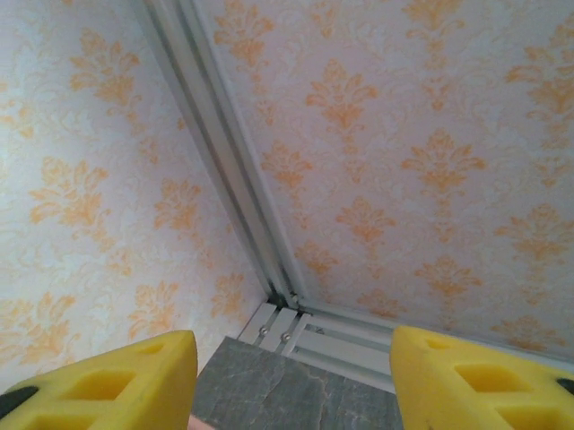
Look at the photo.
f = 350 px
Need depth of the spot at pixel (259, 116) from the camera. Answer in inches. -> Roughly 12.6 in from the viewpoint.
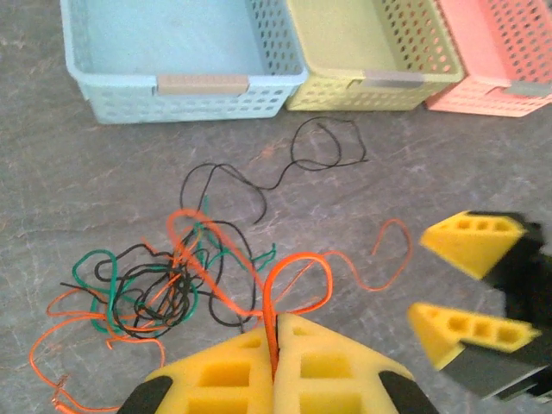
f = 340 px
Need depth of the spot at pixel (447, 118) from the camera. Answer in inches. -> Roughly 19.4 in from the viewpoint.
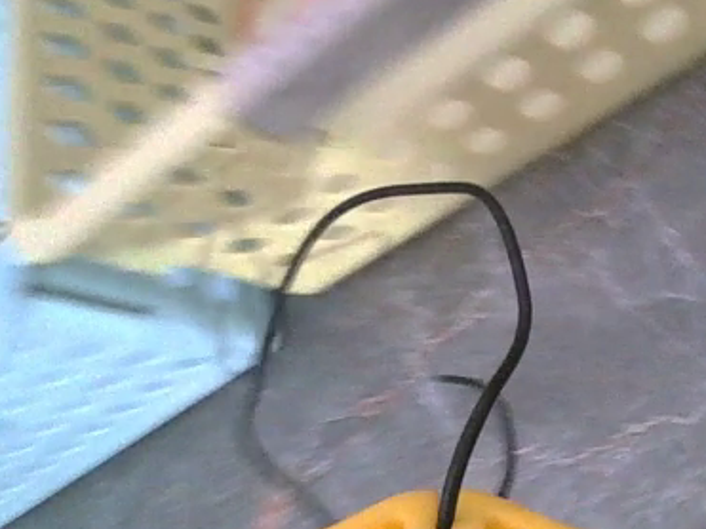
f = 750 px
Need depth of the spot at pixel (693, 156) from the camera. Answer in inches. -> Roughly 6.1 in from the viewpoint.
